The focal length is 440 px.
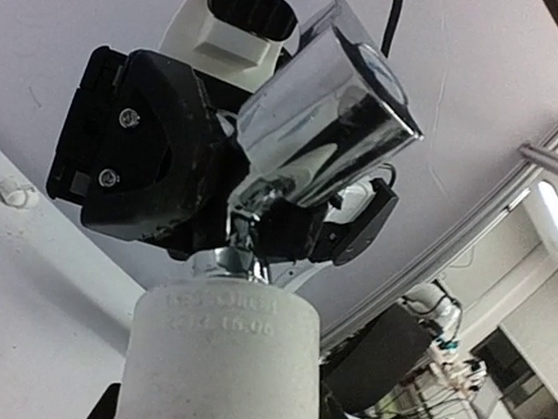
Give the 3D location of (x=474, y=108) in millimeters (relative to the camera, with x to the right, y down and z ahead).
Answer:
(376, -182, 765)

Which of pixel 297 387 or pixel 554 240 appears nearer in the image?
pixel 297 387

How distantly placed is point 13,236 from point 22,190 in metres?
0.083

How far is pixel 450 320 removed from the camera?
2080 mm

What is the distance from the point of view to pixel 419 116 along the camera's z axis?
30.00 inches

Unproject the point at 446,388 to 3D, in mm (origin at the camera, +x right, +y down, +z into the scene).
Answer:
(1203, 1262, 2799)

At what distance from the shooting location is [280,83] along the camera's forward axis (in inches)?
3.52

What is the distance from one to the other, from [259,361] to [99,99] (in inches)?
4.87

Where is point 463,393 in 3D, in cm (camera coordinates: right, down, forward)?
(118.2, 116.1, 246.4)

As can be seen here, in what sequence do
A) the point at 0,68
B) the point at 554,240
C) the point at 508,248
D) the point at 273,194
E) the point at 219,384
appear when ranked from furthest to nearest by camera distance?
the point at 508,248
the point at 554,240
the point at 0,68
the point at 273,194
the point at 219,384

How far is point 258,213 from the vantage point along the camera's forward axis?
9.7 cm

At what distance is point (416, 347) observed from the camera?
1.656 m

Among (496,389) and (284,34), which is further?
(496,389)

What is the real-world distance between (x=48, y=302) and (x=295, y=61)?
23.28 inches

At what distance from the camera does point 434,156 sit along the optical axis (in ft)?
2.602

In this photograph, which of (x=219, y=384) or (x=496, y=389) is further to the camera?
(x=496, y=389)

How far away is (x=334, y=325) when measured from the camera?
0.906 metres

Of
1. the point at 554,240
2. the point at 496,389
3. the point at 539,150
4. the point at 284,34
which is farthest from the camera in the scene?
the point at 554,240

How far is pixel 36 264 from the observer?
58.0 centimetres

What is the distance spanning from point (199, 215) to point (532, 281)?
6267mm

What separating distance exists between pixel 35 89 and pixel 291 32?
2.228 feet

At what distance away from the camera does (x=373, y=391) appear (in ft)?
5.310

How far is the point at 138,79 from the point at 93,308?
58.7 centimetres
